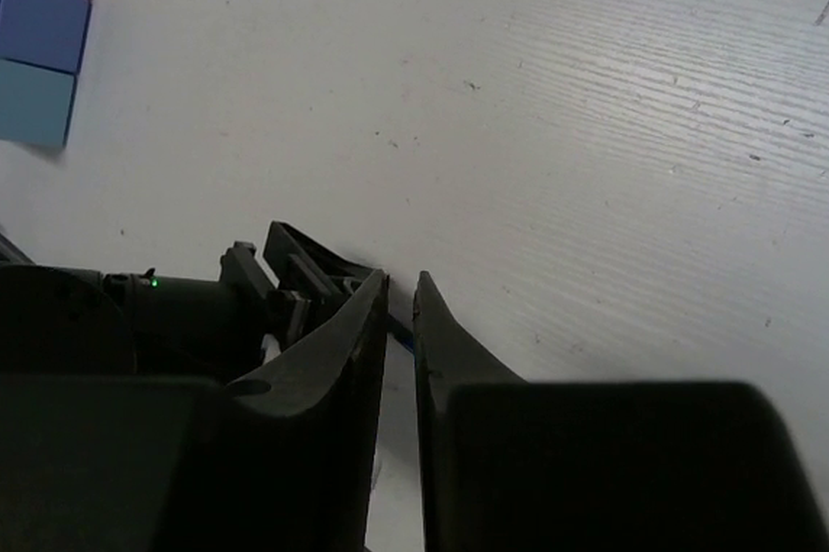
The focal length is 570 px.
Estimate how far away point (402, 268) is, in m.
0.353
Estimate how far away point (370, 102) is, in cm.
36.8
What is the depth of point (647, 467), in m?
0.031
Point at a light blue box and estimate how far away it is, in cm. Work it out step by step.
Pixel: (13, 102)
Edges: (6, 139), (18, 63)
Size in pixels = √((18 − 6)² + (139 − 63)²) = 77 px
Physical size ≈ 7.1 cm
Depth = focal length × physical size ÷ size in pixels = 570 × 7.1 ÷ 77 = 52.6 cm
